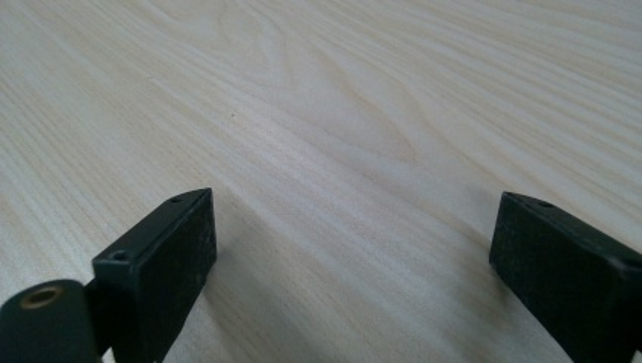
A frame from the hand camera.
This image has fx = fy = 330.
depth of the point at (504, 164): 117 millimeters.
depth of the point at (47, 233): 105 millimeters.
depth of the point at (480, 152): 120 millimeters.
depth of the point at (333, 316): 93 millimeters.
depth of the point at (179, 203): 73 millimeters.
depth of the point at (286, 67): 140 millimeters.
